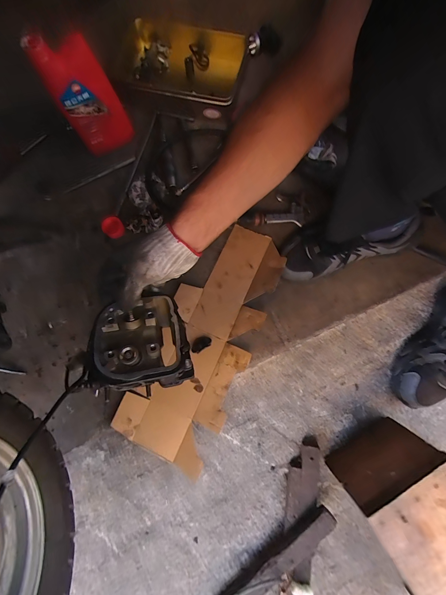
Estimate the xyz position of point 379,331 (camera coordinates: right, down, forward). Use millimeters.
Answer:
(333, 72, 558)

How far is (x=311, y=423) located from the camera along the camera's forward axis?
1.765ft

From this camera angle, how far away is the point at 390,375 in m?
0.547

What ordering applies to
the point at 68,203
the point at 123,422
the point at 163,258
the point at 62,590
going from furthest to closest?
the point at 68,203, the point at 123,422, the point at 62,590, the point at 163,258

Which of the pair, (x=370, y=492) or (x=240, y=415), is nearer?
(x=370, y=492)

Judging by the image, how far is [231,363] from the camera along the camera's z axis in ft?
1.744

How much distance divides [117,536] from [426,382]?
26.12 inches

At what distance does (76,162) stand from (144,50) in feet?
1.339

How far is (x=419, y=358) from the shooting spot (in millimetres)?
512

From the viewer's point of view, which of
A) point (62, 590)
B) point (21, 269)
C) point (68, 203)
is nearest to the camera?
point (62, 590)

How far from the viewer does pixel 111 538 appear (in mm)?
513

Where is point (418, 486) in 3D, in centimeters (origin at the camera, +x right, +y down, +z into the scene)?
(28.4, 27.3, 38.6)

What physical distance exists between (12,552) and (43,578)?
5.8 centimetres

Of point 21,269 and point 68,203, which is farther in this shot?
point 68,203

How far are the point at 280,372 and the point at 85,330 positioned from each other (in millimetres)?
429

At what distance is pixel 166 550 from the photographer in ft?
1.695

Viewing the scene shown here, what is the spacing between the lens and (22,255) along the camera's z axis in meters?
0.593

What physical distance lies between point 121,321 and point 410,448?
511mm

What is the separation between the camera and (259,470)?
0.531 meters

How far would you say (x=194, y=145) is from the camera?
25.58 inches

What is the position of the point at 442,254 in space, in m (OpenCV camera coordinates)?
(0.472, -0.092, 0.563)

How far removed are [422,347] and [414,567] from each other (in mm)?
341
